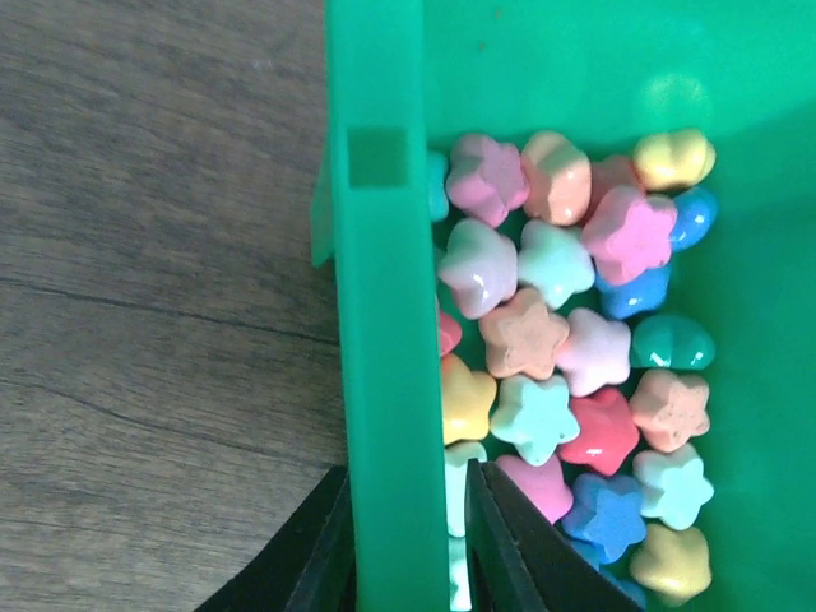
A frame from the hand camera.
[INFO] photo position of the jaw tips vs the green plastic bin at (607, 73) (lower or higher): Lower.
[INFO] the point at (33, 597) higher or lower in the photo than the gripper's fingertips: Lower.
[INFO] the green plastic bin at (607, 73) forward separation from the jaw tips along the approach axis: 2 in.
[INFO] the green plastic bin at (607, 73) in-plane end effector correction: Right: 2 in, then up: 3 in.
